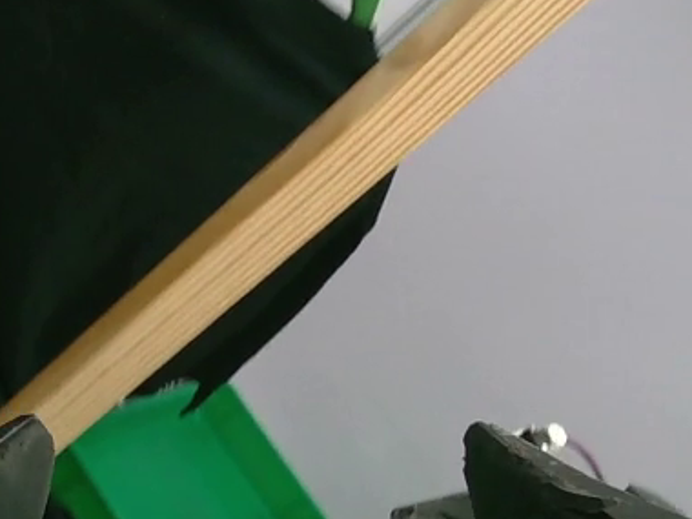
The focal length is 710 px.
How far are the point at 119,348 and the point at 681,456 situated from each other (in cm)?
73.3

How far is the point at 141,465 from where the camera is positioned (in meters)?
0.744

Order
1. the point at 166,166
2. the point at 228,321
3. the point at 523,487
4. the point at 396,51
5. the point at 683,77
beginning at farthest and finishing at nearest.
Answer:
the point at 683,77, the point at 228,321, the point at 166,166, the point at 396,51, the point at 523,487

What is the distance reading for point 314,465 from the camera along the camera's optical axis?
3.306 ft

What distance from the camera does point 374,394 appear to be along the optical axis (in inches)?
39.41

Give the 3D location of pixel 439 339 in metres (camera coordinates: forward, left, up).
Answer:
(0.987, -0.126, -0.111)

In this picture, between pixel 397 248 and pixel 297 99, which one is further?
pixel 397 248

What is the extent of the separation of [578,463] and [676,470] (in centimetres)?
10.6

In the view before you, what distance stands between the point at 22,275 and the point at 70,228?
0.144 feet

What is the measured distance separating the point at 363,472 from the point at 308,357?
7.42 inches

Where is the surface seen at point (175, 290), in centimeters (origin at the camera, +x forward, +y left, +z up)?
(32.1, 7.9, -1.4)

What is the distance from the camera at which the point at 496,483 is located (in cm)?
12.9

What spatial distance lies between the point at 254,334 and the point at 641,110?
643 mm

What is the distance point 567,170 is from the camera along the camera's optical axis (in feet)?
3.225

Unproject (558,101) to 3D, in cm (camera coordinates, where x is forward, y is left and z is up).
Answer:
(101.3, -28.2, 21.0)

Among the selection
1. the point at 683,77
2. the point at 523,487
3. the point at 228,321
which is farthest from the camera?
the point at 683,77

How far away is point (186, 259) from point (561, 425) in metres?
0.705

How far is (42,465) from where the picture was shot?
128mm

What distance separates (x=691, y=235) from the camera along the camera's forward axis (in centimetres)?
90.2

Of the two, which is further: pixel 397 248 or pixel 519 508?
pixel 397 248

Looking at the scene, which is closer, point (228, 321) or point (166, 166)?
point (166, 166)

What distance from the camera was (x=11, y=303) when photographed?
0.436 metres

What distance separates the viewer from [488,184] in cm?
102.2
